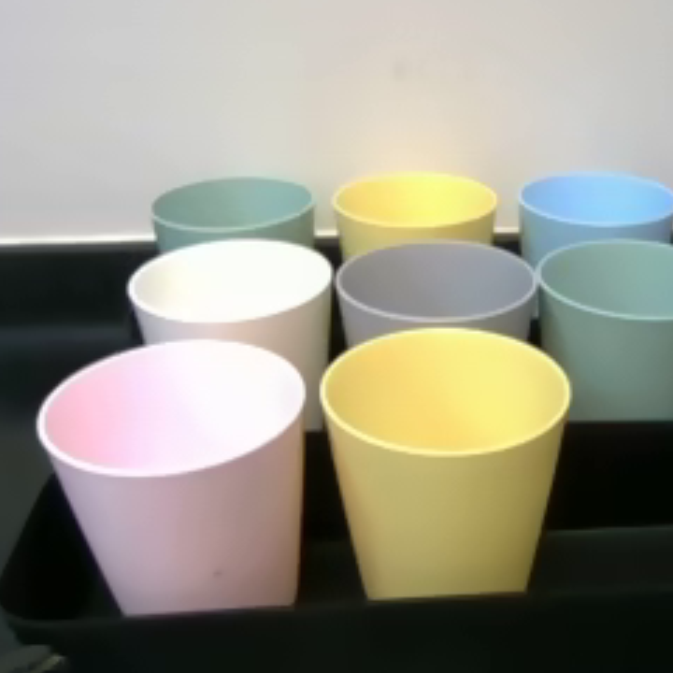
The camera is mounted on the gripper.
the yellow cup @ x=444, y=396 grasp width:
2.5 inches
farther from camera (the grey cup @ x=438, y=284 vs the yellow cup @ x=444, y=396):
the grey cup
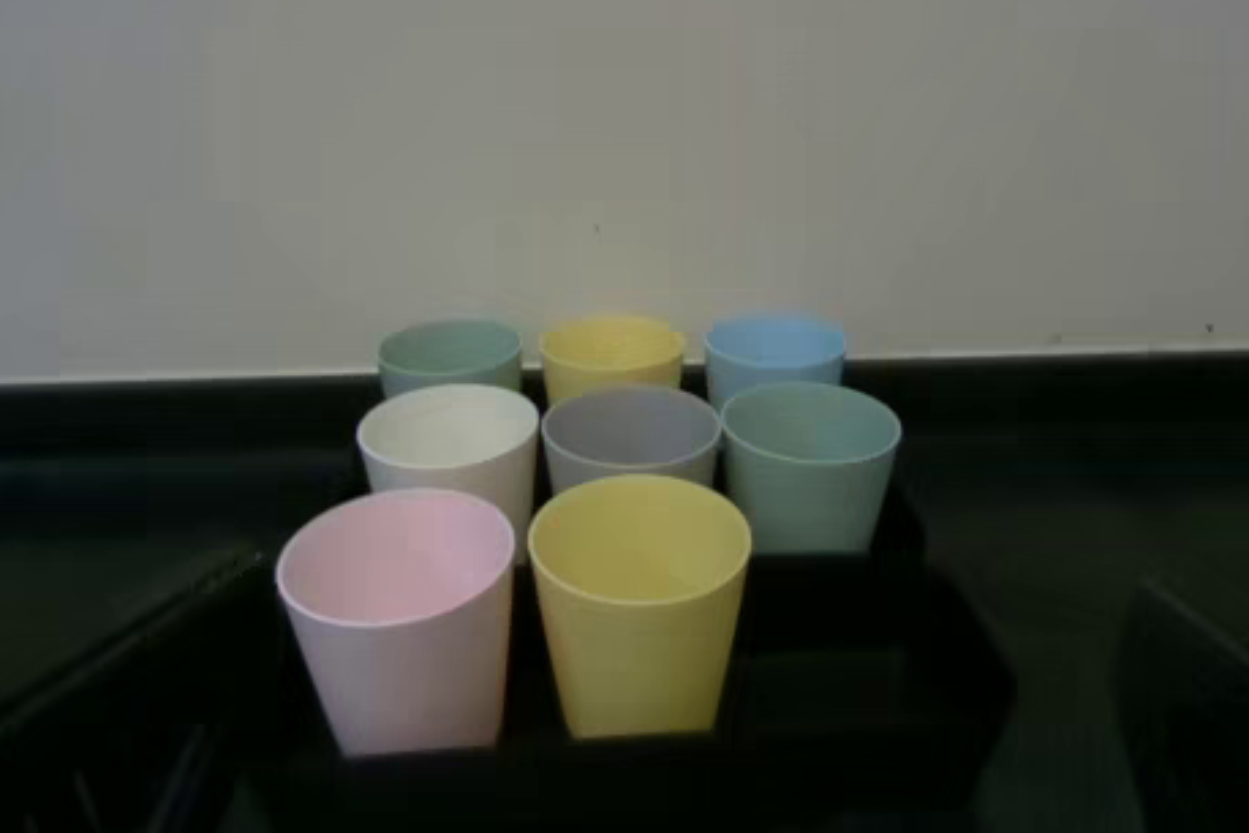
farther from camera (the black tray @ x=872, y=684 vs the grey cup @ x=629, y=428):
the grey cup
